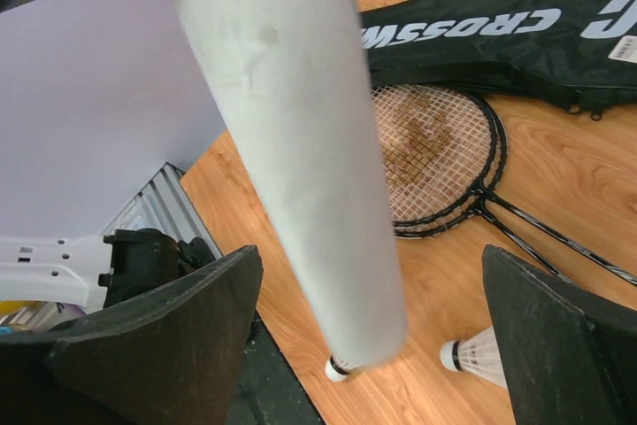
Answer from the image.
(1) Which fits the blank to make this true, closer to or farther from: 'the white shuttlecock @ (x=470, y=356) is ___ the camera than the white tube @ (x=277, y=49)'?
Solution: farther from
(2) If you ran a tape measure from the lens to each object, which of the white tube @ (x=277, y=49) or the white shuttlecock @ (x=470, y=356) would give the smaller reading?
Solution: the white tube
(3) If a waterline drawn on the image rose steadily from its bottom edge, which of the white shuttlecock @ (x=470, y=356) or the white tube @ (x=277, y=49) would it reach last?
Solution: the white tube
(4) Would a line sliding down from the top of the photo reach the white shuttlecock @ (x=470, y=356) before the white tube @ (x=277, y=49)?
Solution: no
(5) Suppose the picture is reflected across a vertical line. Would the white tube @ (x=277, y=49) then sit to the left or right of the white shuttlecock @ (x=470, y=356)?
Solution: right
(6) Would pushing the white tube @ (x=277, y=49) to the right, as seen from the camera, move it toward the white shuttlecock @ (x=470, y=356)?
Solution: yes
